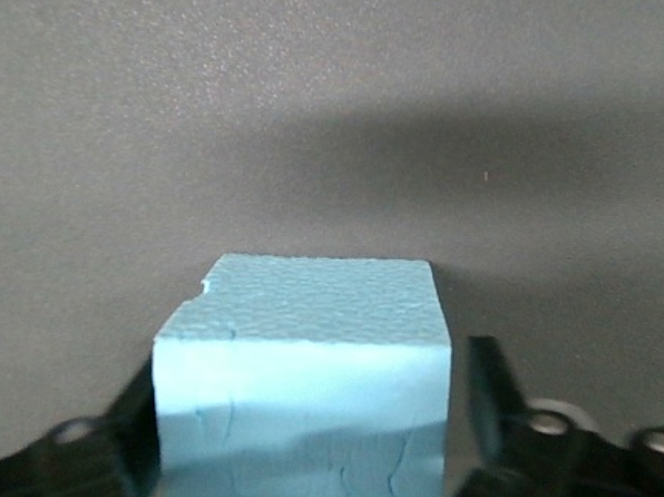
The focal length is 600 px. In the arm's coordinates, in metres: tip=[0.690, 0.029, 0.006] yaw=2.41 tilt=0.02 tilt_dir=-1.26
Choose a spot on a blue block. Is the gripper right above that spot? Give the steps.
Blue block: pixel (303, 388)
Spot straight below the gripper: (331, 387)
Offset right in the picture ~ 0.000 m
Offset up in the picture ~ 0.024 m
Picture right, in the arm's axes = (cos(yaw), sin(yaw)) = (cos(2.41), sin(2.41)) = (-0.744, 0.668)
Picture up, in the arm's axes = (-sin(yaw), cos(yaw)) = (-0.668, -0.744)
Move = offset right * picture right + offset up * picture up = 0.000 * (-0.744, 0.668) + 0.024 * (-0.668, -0.744) = (-0.016, -0.018) m
Goal = tip + move = (0.690, 0.029) + (-0.016, -0.018) = (0.674, 0.011) m
Length of the move = sqrt((-0.016)**2 + (-0.018)**2) = 0.024 m
Lined up (within 0.02 m)? 0.024 >= 0.02, so no
